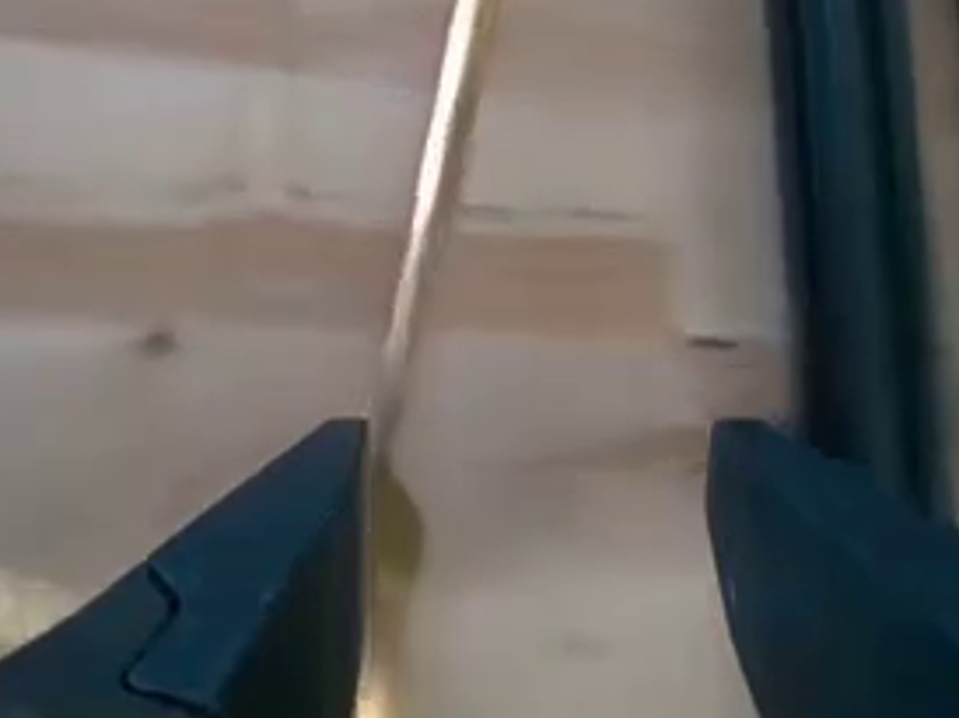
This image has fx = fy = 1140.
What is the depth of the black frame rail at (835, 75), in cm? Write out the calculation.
True size ≈ 2.7 cm
Edge pixels: (778, 80), (911, 69)
Size in pixels = √((911 − 778)² + (80 − 69)²) = 133 px
Distance from the camera = focal length × true size ÷ size in pixels = 1140 × 2.7 ÷ 133 = 23.1 cm
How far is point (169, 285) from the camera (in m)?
0.192
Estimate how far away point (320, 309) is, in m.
0.202
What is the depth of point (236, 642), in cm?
6.5
